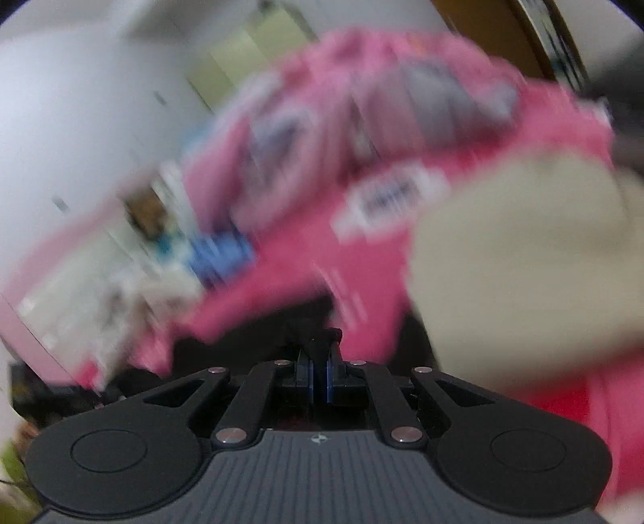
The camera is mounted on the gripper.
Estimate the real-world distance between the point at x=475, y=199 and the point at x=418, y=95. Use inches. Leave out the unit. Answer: 15.4
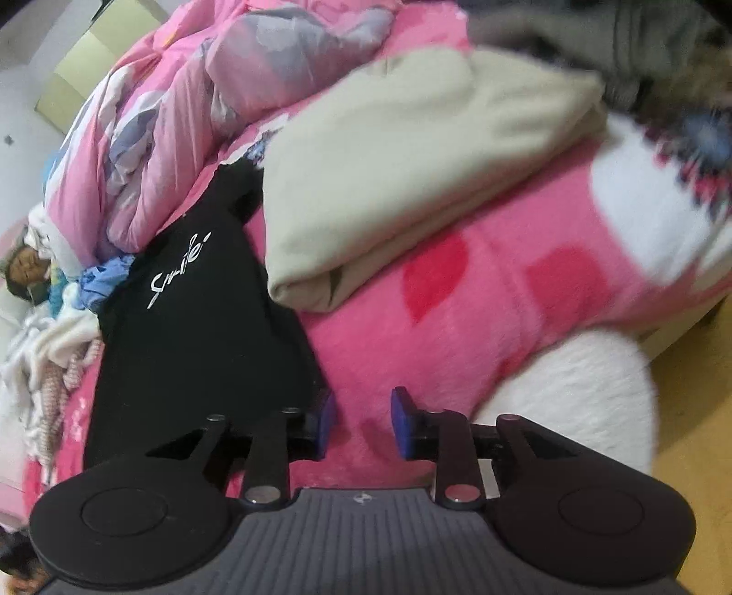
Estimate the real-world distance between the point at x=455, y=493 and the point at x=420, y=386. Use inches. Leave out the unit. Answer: 4.5
